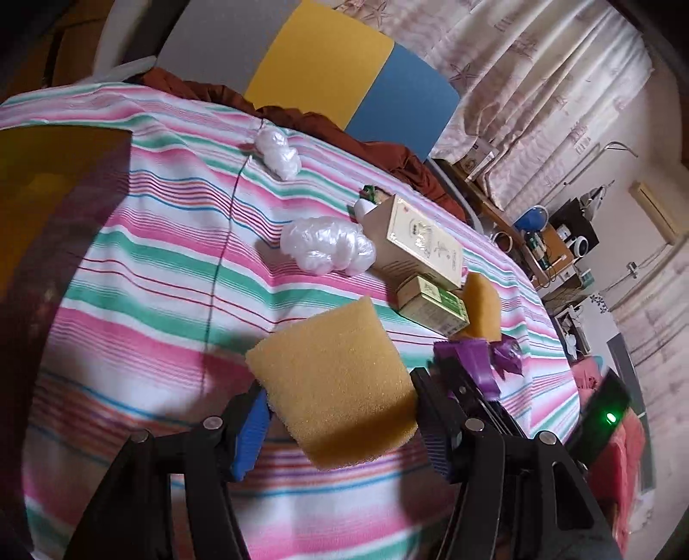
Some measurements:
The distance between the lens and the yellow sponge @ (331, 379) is 0.101m.
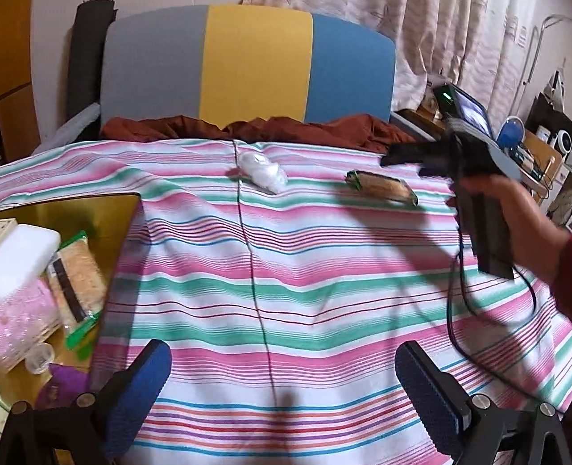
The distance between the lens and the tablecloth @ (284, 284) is 0.229m.
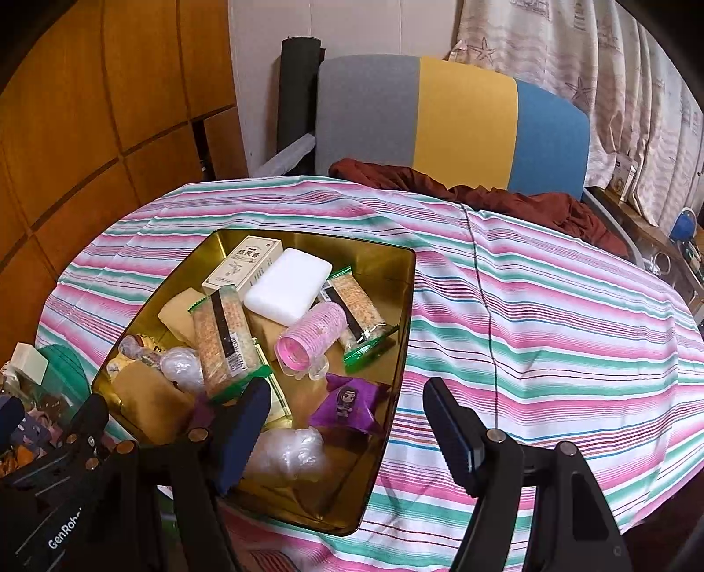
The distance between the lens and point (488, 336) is 0.264m.
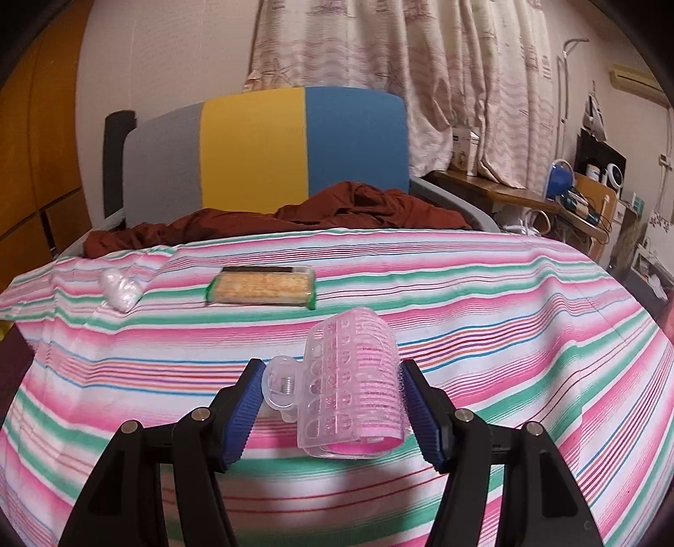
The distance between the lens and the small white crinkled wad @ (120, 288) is 0.223m.
